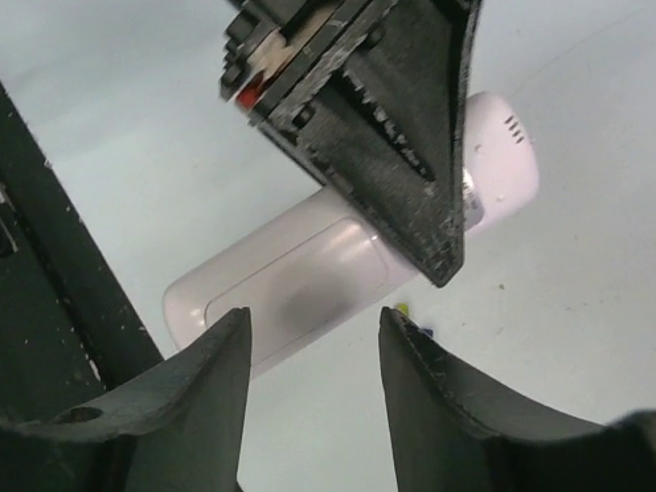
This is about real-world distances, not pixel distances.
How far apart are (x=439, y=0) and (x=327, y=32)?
0.121 ft

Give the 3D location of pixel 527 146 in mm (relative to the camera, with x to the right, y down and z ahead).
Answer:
(67, -34, 176)

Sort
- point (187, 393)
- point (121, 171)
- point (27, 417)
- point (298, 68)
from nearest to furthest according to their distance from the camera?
point (187, 393), point (298, 68), point (27, 417), point (121, 171)

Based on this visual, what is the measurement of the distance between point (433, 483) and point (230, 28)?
4.43 inches

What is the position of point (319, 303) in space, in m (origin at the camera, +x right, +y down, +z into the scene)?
(-0.003, 0.019, 0.171)

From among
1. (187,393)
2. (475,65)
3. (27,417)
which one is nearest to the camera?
(187,393)

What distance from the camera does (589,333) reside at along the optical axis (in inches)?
16.00

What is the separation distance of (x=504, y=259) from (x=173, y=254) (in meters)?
0.262

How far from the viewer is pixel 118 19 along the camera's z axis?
1.533ft

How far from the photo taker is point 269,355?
0.173 m

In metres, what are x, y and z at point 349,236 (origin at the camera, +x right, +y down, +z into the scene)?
(0.007, -0.003, 0.169)

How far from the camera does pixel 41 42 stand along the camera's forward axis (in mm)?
447

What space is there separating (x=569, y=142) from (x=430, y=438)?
1.523 ft

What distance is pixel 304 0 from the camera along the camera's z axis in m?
0.132

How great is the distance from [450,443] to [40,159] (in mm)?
427

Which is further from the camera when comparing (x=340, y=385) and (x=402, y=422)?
(x=340, y=385)

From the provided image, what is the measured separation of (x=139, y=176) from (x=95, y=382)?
0.529 ft

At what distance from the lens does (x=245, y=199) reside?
0.412 meters

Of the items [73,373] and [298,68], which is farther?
[73,373]

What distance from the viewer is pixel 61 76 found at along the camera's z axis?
1.431 ft

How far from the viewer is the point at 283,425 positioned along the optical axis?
1.154 feet

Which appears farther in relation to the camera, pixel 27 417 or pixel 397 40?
pixel 27 417

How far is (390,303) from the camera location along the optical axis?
397 millimetres
